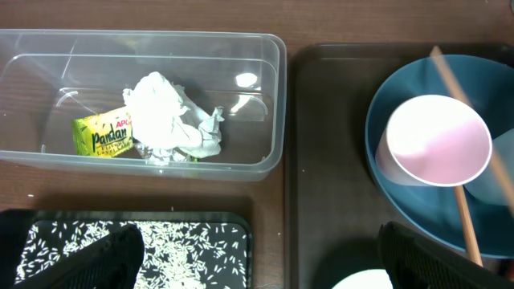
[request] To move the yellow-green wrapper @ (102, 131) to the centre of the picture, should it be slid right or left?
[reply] right
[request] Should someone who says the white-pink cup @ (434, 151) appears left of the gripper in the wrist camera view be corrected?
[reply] yes
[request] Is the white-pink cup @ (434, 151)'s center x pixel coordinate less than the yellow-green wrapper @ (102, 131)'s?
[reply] no
